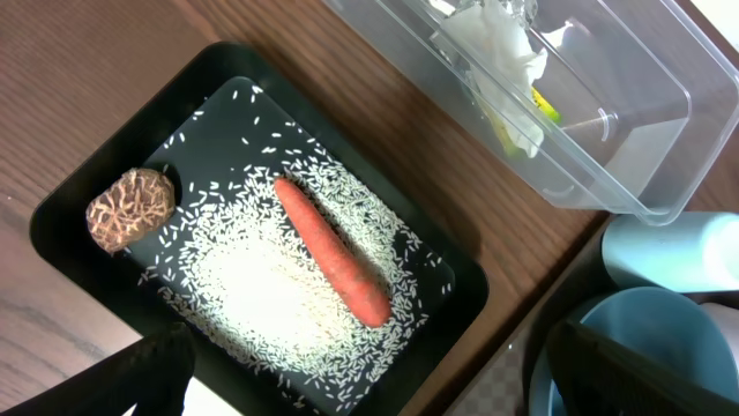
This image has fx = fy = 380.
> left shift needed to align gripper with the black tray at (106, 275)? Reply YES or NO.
YES.
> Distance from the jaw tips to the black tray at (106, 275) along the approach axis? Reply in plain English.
The black tray at (106, 275) lies ahead of the gripper tips, along the gripper axis, by 0.144 m.
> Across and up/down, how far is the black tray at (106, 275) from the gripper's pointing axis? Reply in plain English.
Aligning the claw with the black tray at (106, 275) in gripper coordinates takes 0.187 m left and 0.086 m down.
